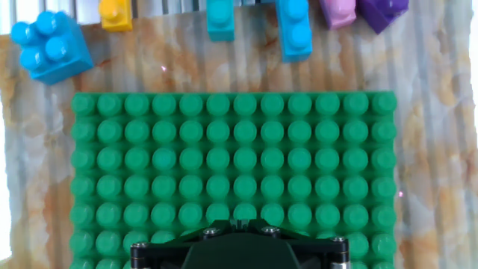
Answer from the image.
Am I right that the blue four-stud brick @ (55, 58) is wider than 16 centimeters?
No.

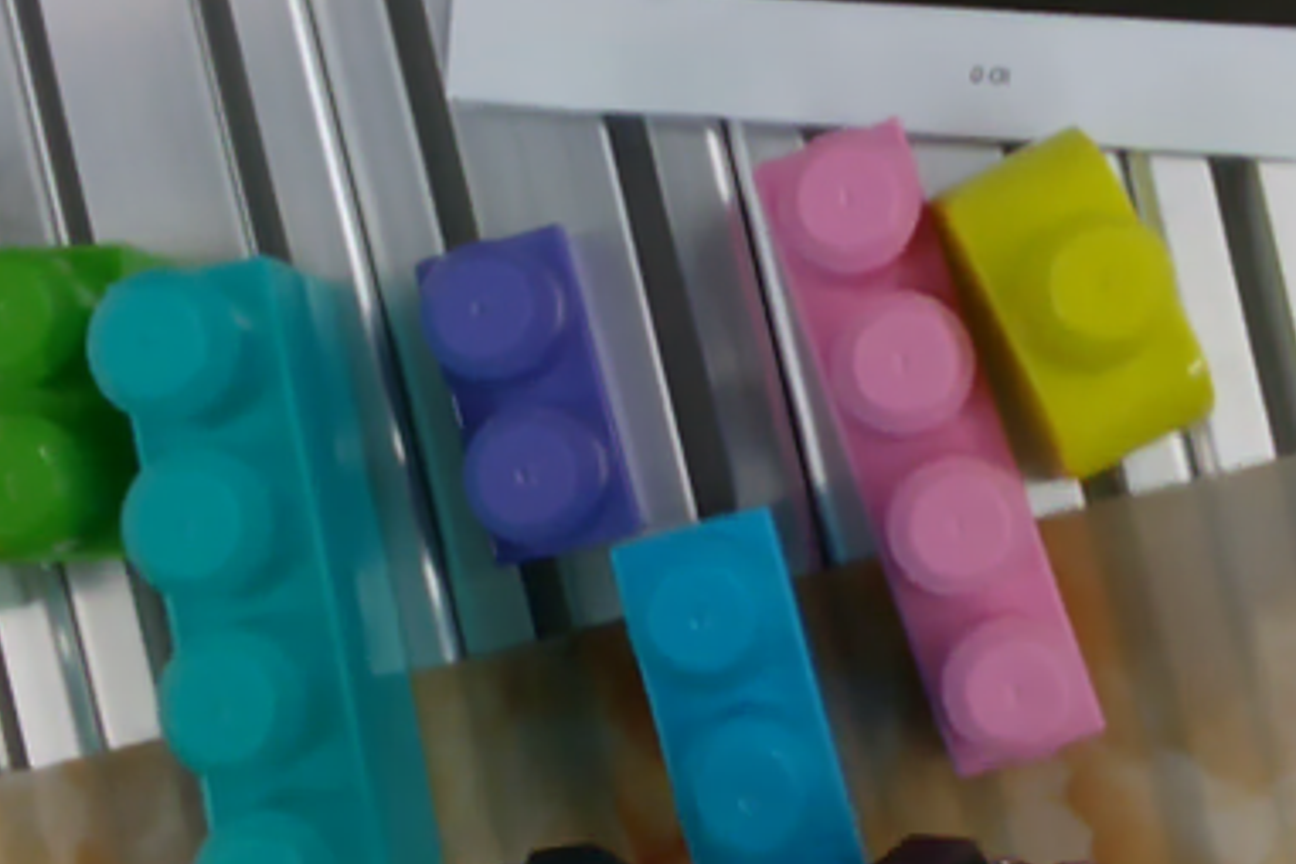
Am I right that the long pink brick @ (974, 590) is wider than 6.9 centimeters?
No.

